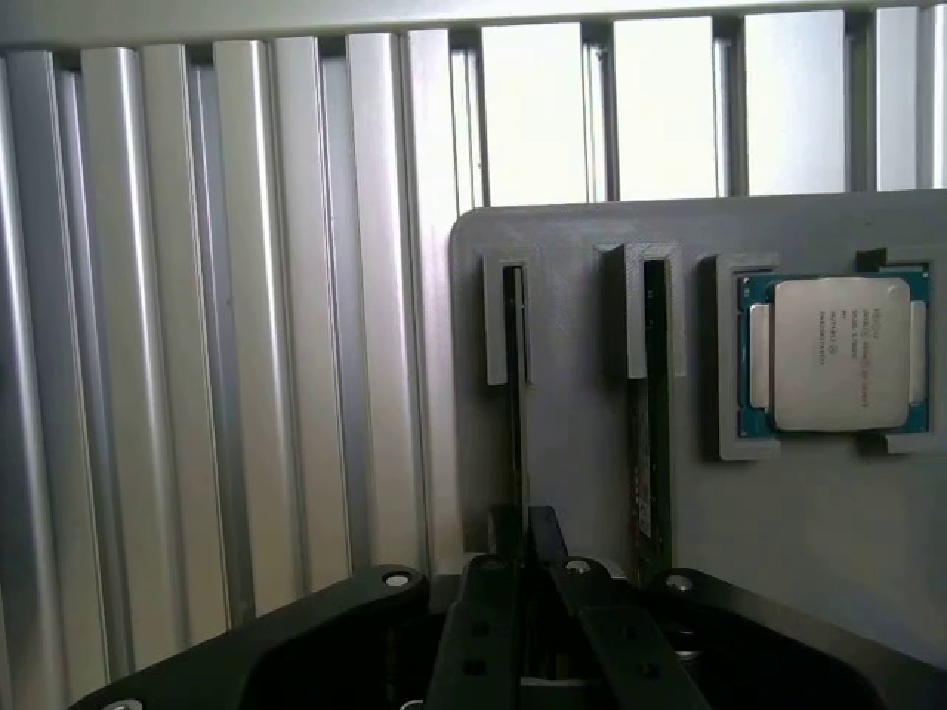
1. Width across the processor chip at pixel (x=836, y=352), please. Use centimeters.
3.8 cm
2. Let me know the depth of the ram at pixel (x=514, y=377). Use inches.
6.2 in
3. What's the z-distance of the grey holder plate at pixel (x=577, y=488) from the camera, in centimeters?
17.2 cm
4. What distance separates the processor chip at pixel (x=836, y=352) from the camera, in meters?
0.155 m
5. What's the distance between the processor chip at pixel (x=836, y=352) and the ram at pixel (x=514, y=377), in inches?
3.4 in
